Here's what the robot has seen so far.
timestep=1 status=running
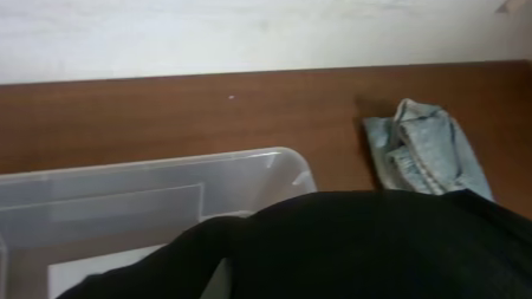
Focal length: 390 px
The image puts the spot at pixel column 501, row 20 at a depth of 0.667 m.
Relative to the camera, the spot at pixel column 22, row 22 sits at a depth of 0.420 m.
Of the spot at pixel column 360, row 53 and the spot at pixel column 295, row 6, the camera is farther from the spot at pixel column 360, row 53.
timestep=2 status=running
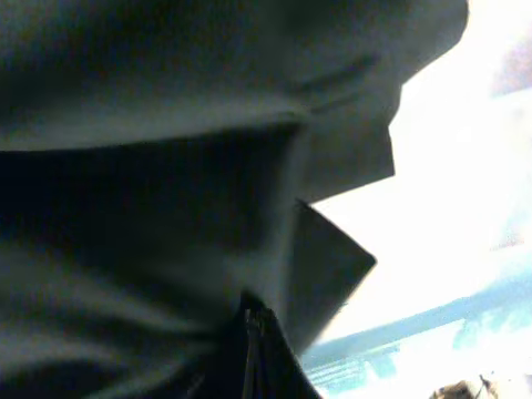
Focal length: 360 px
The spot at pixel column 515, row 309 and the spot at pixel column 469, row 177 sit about 0.258 m from each other.
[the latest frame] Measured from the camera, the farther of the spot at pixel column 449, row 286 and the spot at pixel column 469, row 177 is the spot at pixel column 449, row 286.
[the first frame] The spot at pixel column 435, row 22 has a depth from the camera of 0.624 m.
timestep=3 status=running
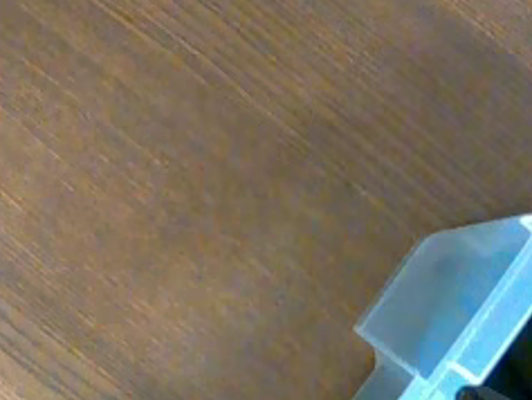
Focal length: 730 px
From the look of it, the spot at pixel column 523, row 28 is 0.395 m from the camera.
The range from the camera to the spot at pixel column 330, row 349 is 0.369 m.
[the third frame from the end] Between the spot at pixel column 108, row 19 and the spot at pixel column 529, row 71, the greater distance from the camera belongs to the spot at pixel column 529, row 71.
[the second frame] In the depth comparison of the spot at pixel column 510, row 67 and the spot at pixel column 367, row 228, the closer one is the spot at pixel column 510, row 67.
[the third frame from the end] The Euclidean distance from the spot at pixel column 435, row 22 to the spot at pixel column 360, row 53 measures 0.130 m.
